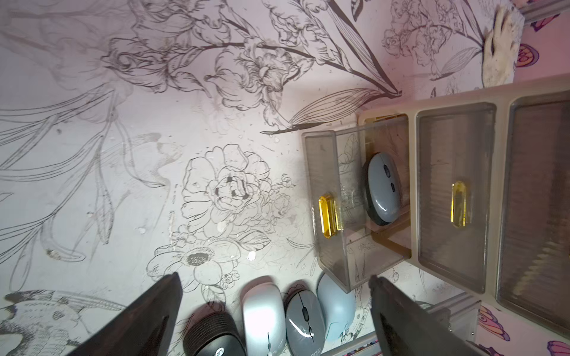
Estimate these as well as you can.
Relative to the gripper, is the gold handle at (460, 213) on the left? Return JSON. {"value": false}
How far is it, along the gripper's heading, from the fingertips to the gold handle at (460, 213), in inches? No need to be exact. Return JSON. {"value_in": 4}
